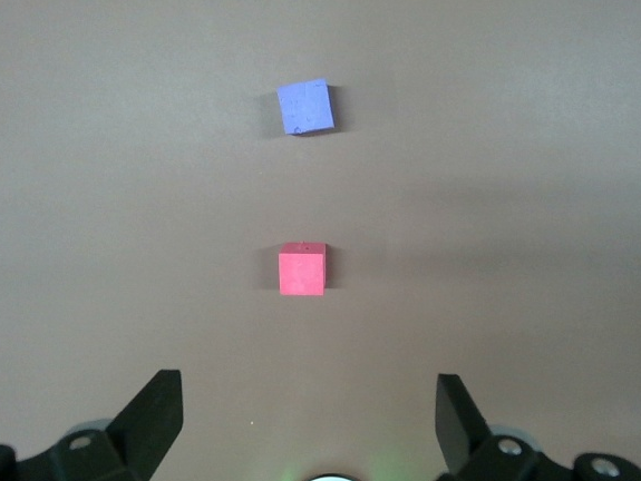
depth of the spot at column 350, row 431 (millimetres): 701
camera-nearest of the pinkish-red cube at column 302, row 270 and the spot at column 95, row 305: pinkish-red cube at column 302, row 270
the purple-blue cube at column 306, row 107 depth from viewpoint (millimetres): 536
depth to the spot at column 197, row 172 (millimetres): 621
